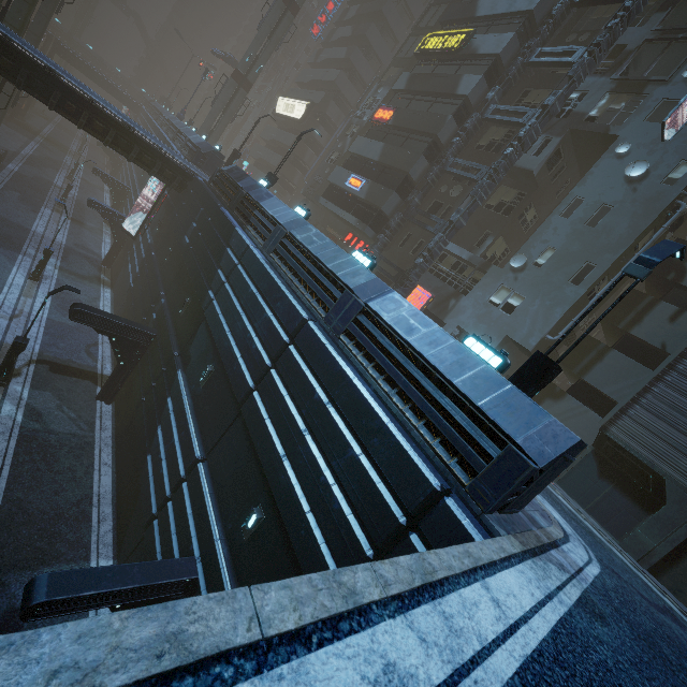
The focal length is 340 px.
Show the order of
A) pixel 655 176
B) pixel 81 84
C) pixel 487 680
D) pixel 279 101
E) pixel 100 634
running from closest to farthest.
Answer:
pixel 100 634 < pixel 487 680 < pixel 655 176 < pixel 81 84 < pixel 279 101

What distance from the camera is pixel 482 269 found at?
21.5m

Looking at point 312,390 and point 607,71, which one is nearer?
point 312,390

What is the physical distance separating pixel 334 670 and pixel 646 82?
28.5 metres

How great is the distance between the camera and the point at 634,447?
12.9 metres

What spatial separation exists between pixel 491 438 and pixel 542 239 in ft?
56.8

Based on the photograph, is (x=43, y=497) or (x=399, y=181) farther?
(x=399, y=181)

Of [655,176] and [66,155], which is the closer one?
[655,176]

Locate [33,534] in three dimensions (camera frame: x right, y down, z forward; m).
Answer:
(-10.73, 6.60, 11.90)

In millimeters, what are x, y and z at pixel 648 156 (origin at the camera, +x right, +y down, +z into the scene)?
(15434, -9466, 17359)

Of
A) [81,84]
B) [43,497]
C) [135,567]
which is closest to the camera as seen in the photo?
[135,567]

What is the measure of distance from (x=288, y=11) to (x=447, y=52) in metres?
22.2

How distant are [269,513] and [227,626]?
7.58 m

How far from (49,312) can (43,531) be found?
14.6m

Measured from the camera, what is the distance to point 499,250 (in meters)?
24.3

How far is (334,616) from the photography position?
2.32m

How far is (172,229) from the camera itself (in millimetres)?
22328

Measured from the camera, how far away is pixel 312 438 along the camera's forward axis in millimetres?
8547

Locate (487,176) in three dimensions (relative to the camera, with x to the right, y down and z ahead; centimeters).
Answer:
(884, -1022, 2103)

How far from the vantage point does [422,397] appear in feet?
24.1

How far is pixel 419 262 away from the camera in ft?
71.4

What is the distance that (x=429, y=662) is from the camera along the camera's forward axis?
8.27ft

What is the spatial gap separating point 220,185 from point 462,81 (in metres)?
18.1
